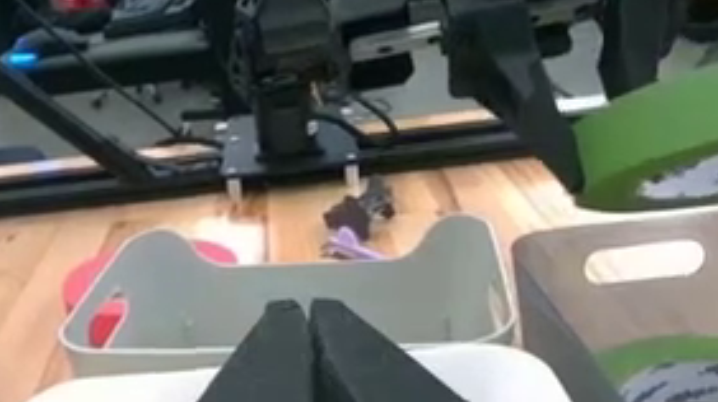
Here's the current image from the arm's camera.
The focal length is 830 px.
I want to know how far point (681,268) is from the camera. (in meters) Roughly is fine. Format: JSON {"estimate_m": 0.43}
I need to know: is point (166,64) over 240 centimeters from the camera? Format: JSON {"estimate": false}
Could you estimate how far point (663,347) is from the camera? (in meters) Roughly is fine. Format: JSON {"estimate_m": 0.42}
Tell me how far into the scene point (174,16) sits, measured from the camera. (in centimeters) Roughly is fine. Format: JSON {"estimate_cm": 131}
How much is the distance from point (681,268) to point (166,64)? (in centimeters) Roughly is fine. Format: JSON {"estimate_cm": 93}
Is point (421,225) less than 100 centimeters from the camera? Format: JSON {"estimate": true}
